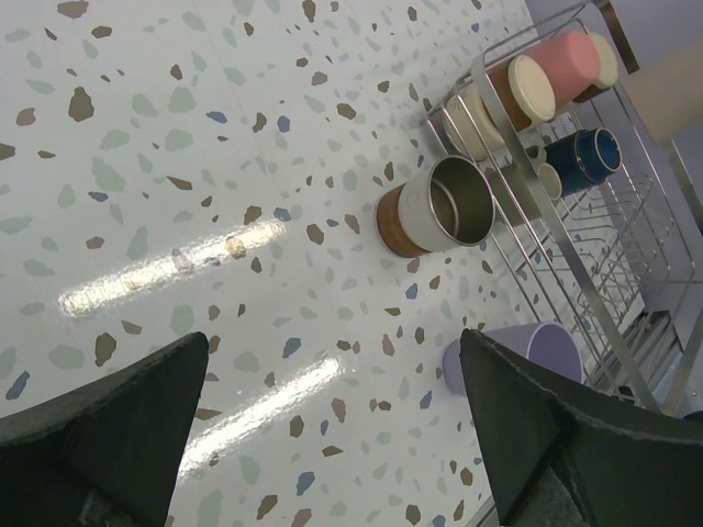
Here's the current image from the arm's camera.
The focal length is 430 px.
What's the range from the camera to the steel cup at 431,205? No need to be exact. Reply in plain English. Measured from the camera, the steel cup at 431,205 is 33 centimetres away.
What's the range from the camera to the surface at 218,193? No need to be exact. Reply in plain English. Measured from the camera, the surface at 218,193 is 33 centimetres away.
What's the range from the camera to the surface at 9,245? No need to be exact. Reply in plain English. Measured from the camera, the surface at 9,245 is 25 centimetres away.
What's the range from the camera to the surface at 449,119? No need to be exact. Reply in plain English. Measured from the camera, the surface at 449,119 is 42 centimetres away.
